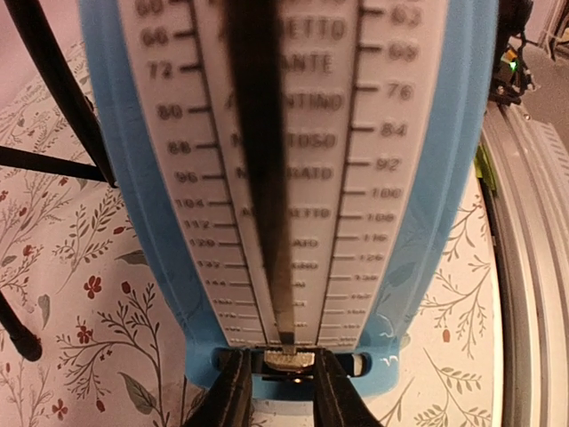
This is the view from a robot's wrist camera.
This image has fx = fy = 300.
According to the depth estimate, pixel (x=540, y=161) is 23 cm from the camera.
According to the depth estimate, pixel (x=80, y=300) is 18 cm from the camera.
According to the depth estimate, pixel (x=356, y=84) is 4 cm from the camera.
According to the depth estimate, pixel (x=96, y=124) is 18 cm from the camera.
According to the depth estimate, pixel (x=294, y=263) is 6 cm from the camera.
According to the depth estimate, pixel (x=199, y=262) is 6 cm from the camera.
